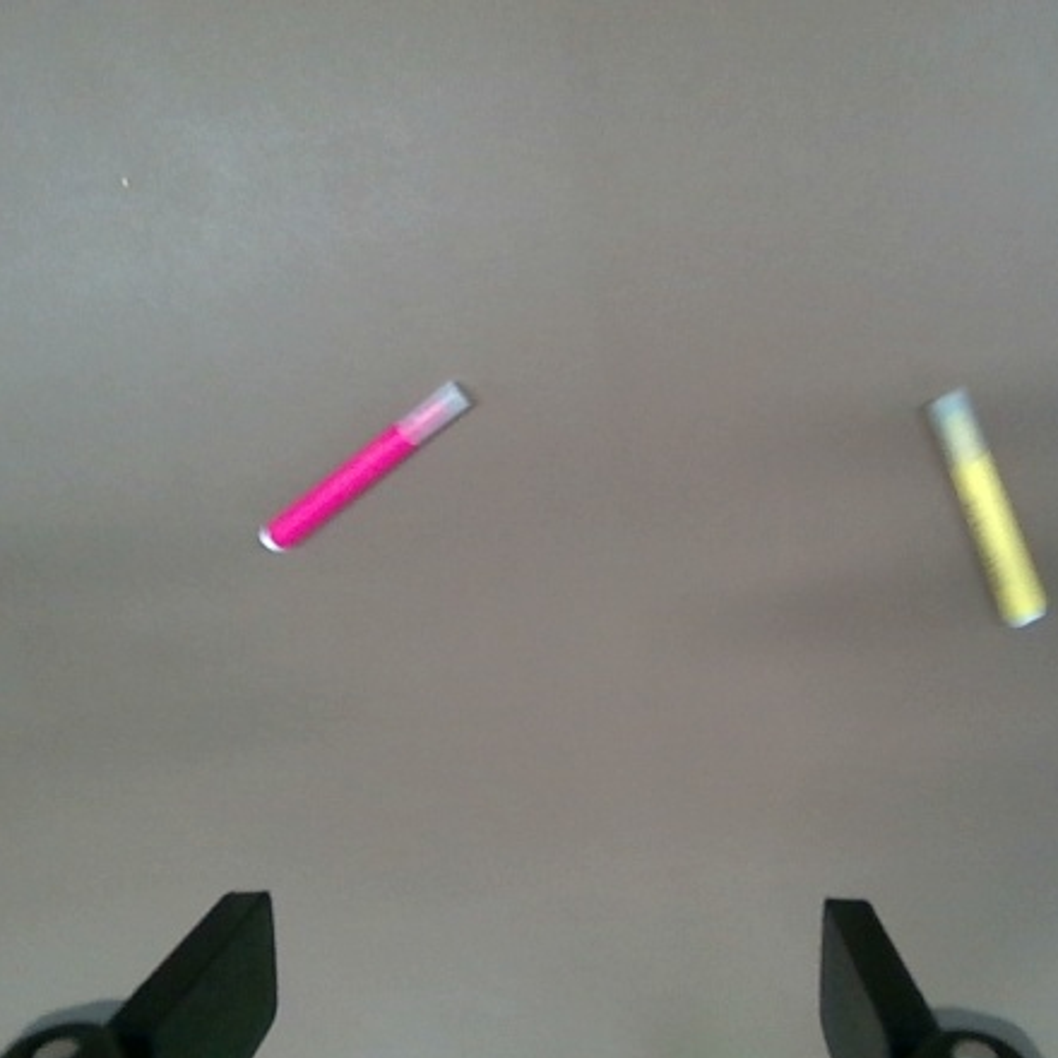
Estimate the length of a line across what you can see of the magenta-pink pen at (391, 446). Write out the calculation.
Physical size: about 13.6 cm
Opposite edges: (265, 547), (463, 390)
Apparent size = sqrt((463 - 265)^2 + (547 - 390)^2) = 253 px
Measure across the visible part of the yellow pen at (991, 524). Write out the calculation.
Physical size: about 13.1 cm
Opposite edges: (944, 397), (1029, 622)
Apparent size = sqrt((1029 - 944)^2 + (622 - 397)^2) = 241 px
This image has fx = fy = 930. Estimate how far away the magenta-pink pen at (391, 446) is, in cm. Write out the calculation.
Distance = focal length * physical size / apparent size = 930 * 13.6 / 253 = 50.0 cm
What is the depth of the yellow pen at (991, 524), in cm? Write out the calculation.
Distance = focal length * physical size / apparent size = 930 * 13.1 / 241 = 50.6 cm
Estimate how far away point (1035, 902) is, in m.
0.561
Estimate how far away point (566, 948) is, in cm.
57.7
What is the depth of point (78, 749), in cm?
53.8
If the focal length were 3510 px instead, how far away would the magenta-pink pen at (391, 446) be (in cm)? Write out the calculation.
Distance = focal length * physical size / apparent size = 3510 * 13.6 / 253 = 188.7 cm
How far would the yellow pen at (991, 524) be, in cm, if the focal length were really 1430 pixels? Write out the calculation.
Distance = focal length * physical size / apparent size = 1430 * 13.1 / 241 = 77.7 cm
